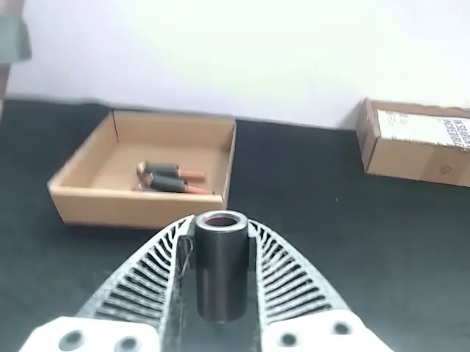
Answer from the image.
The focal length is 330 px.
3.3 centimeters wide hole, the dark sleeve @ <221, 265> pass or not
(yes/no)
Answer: yes
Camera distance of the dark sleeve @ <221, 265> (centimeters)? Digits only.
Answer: 11.9
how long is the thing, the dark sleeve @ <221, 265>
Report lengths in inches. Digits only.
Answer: 1.6
